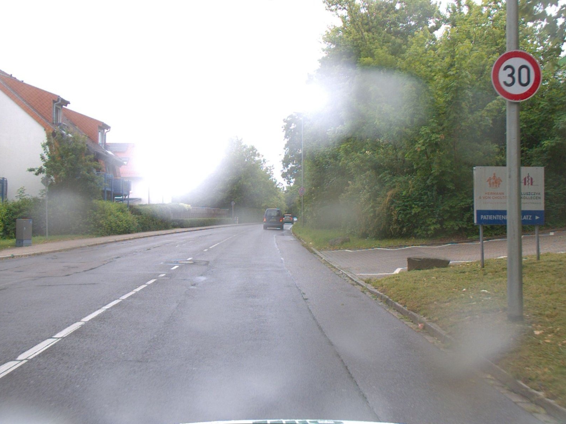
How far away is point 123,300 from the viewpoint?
9490mm

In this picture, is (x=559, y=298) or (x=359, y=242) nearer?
(x=559, y=298)

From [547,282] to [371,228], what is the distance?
13872mm

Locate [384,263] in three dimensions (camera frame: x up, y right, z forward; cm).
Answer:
(-140, 290, 1640)

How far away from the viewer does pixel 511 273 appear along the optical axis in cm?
1127

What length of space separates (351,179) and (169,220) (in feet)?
74.3

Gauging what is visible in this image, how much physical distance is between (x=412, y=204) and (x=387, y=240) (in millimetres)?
2205

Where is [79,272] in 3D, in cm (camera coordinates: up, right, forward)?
(-148, -520, 1444)

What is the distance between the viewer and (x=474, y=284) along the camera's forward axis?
10.0m

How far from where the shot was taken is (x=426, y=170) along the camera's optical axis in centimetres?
2123

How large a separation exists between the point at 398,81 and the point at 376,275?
11809 mm

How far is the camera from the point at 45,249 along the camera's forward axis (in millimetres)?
23027

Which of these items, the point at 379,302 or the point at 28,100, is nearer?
the point at 379,302

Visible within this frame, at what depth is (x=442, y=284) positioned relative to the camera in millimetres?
10178

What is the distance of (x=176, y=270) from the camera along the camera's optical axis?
14582 millimetres

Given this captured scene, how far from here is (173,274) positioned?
13.6 m

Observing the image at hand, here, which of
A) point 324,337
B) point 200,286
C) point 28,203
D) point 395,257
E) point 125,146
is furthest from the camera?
point 125,146

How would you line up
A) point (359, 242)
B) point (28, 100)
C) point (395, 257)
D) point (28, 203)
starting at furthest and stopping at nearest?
1. point (28, 100)
2. point (28, 203)
3. point (359, 242)
4. point (395, 257)

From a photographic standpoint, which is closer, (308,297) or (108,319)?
(108,319)

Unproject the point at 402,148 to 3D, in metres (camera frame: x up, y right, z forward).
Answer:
(2.61, 5.11, 24.60)

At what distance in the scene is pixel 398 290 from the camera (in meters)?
10.2

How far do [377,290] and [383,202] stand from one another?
11919mm

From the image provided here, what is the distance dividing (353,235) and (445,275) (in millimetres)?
15500
